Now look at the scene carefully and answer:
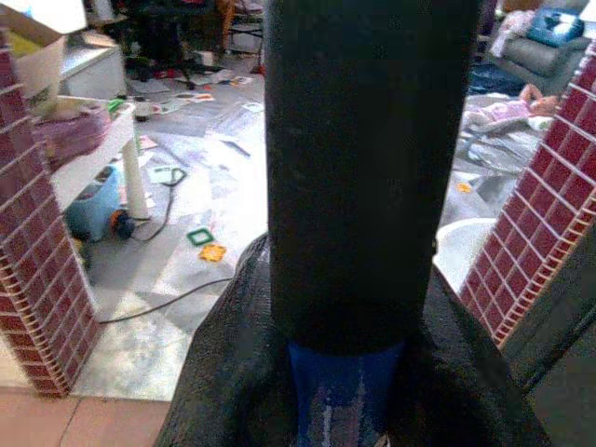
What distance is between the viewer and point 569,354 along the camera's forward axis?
0.696 metres

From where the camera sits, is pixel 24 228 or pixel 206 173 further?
pixel 206 173

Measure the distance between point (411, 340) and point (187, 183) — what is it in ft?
4.792

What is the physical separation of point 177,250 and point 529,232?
91.9cm

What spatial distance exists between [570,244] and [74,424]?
949 mm

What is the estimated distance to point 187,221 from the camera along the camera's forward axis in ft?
4.153

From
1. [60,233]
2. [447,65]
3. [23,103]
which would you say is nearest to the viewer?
[447,65]

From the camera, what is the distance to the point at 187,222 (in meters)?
1.261

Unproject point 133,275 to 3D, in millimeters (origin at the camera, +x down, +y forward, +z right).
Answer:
(161, 1050, -458)

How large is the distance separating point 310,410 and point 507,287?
2.449 feet

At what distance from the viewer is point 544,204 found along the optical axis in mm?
621

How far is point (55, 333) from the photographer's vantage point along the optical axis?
71.9 cm

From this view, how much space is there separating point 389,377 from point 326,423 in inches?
0.55

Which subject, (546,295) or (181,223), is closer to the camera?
(546,295)

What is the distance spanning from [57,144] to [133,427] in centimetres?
59.7

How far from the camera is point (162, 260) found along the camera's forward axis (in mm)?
1111

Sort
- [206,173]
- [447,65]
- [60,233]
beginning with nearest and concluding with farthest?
[447,65], [60,233], [206,173]

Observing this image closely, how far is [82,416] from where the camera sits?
761 millimetres

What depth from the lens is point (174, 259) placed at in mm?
1117

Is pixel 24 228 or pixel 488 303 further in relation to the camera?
pixel 488 303

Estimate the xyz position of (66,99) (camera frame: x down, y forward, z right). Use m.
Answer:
(-0.328, 1.045, -0.641)

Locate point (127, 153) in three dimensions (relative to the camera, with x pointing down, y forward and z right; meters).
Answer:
(-0.186, 1.090, -0.494)

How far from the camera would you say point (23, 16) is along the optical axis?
3.045 feet
